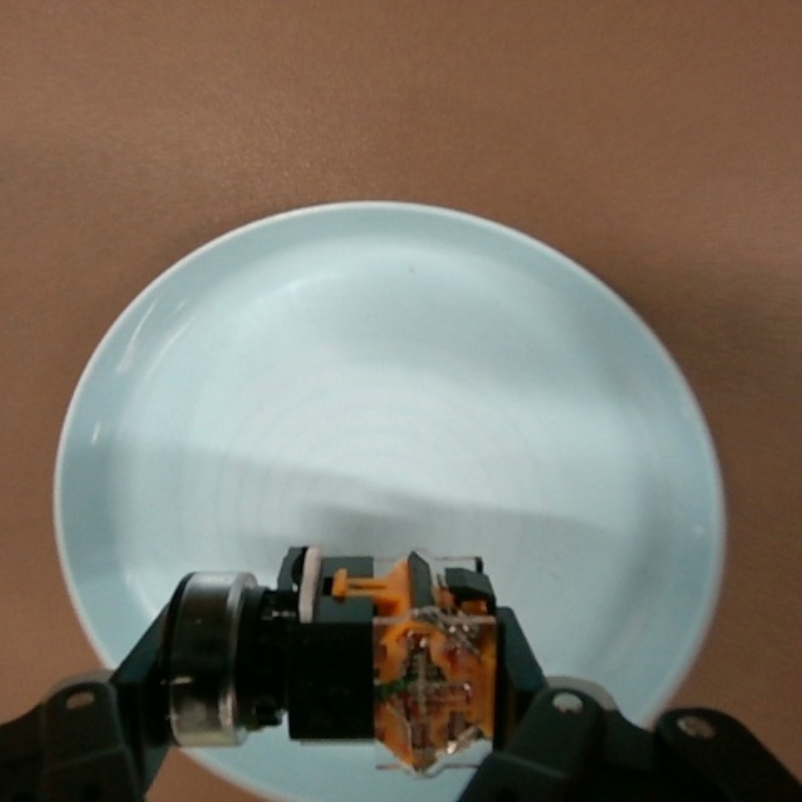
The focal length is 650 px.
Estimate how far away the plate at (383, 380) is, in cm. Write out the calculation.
True size ≈ 17.3 cm
Opposite edges: (67, 414), (719, 482)
Apparent size = √((719 - 67)² + (482 - 414)²) = 656 px
Depth = focal length · true size / apparent size = 650 · 17.3 / 656 = 17.1 cm
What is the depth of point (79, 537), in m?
0.187
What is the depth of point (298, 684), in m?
0.120
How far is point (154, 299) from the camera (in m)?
0.169
